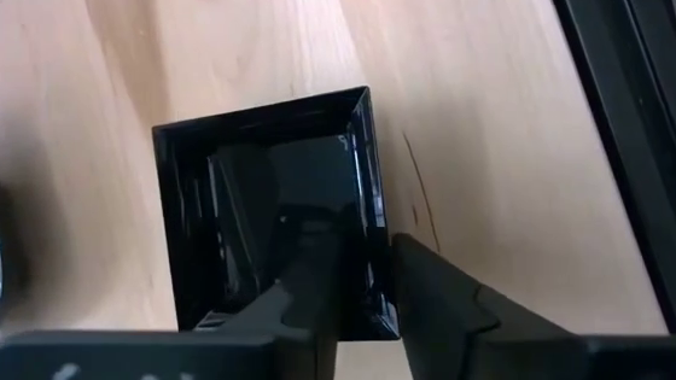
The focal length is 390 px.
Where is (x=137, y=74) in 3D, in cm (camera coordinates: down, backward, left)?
(-3.8, -12.8, 6.6)

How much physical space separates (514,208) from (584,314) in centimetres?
3.2

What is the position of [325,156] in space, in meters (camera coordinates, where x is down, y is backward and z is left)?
(-0.009, -0.104, 0.003)

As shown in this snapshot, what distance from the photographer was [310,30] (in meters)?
0.113

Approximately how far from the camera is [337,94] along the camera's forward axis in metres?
0.092

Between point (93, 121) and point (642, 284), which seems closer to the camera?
point (642, 284)

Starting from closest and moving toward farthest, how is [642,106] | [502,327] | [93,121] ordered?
[502,327], [642,106], [93,121]

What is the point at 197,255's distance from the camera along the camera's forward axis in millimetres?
106

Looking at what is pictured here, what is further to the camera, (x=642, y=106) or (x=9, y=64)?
(x=9, y=64)

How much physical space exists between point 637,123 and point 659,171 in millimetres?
13

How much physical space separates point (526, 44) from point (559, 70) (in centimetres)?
1.1

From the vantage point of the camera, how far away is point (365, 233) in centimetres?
10.1

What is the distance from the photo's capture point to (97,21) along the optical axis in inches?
5.13

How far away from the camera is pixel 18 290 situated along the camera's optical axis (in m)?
0.143

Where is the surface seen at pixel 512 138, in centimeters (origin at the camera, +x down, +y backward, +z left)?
(-1.4, -10.2, -4.6)

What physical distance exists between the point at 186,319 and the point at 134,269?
4.3 centimetres

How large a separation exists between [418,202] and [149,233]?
0.289 ft

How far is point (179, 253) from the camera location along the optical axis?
4.00 inches

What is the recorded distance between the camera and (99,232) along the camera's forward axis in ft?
0.439

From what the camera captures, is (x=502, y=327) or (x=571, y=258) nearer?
(x=502, y=327)

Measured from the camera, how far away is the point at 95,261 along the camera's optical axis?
5.30 inches

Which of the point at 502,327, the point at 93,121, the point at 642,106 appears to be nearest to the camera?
the point at 502,327
